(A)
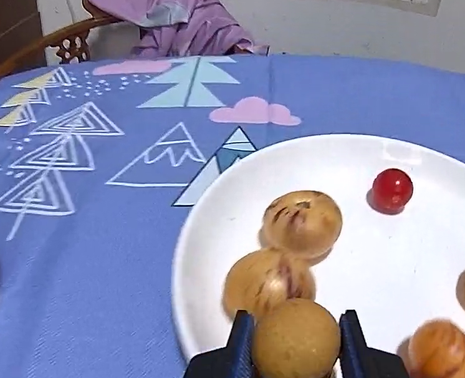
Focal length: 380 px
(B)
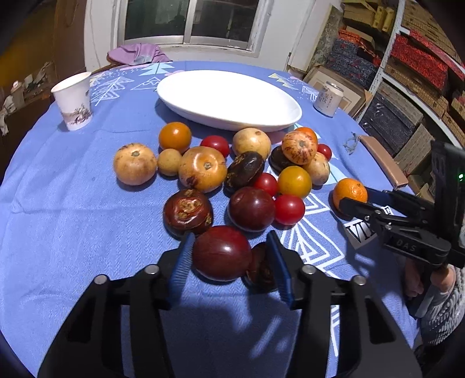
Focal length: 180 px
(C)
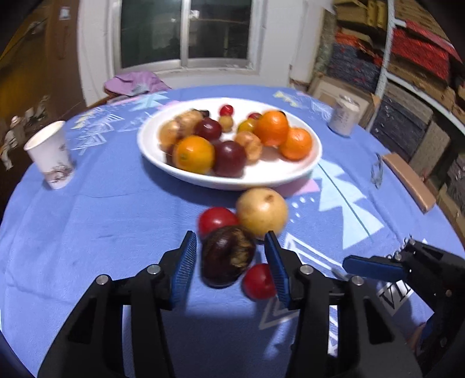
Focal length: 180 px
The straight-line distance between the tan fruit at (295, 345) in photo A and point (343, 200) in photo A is 185 millimetres.
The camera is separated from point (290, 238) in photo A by 208 millimetres.
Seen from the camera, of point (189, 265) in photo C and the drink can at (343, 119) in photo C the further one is the drink can at (343, 119) in photo C.
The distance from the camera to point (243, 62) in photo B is 1184 millimetres.
